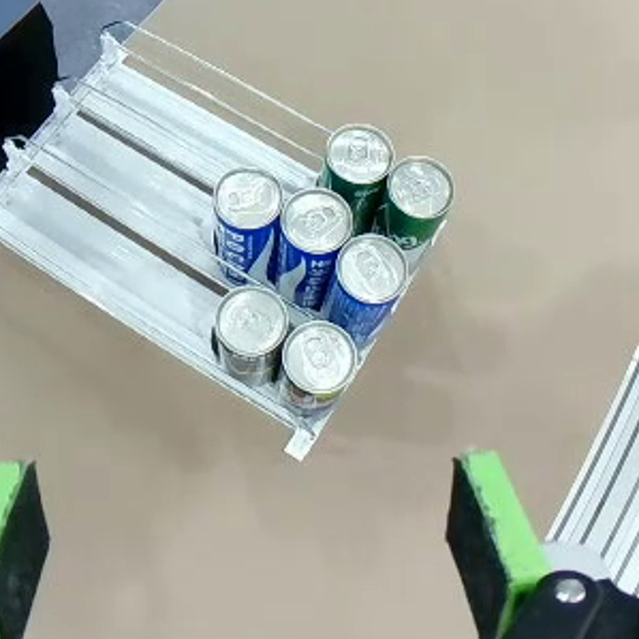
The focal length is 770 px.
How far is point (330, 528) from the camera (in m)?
0.598
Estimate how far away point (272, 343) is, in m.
0.530
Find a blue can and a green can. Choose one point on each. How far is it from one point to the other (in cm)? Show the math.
Blue can: at (315, 221), depth ~ 54.8 cm
Green can: at (357, 150), depth ~ 57.2 cm
Gap in the image plane ~ 6.4 cm
Depth gap = 57.2 - 54.8 = 2.4 cm
Distance = sqrt(gap in the image plane**2 + depth gap**2) = sqrt(6.4**2 + 2.4**2) = 6.8 cm
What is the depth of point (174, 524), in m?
0.598
